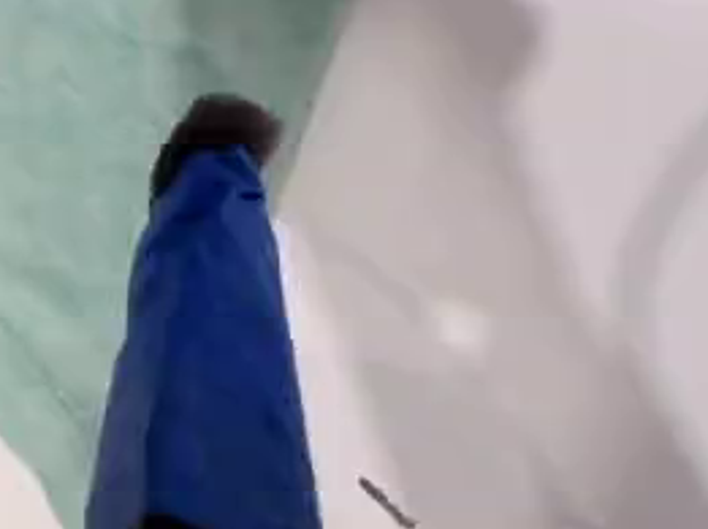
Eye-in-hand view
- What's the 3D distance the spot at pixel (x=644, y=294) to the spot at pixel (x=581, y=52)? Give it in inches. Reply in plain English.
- Approximately 2.0 in.
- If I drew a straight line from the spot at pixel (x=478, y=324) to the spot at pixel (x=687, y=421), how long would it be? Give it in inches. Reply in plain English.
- I'd say 1.8 in.
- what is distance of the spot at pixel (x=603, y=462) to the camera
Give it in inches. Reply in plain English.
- Approximately 11.5 in.
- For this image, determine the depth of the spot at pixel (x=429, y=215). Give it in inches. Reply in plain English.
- Close to 11.3 in.
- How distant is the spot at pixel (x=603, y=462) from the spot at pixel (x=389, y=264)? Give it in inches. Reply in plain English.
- About 2.4 in, straight-line.
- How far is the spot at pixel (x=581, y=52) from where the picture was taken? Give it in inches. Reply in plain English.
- About 10.6 in.
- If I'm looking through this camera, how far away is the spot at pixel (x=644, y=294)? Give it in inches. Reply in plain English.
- That's 11.0 in.
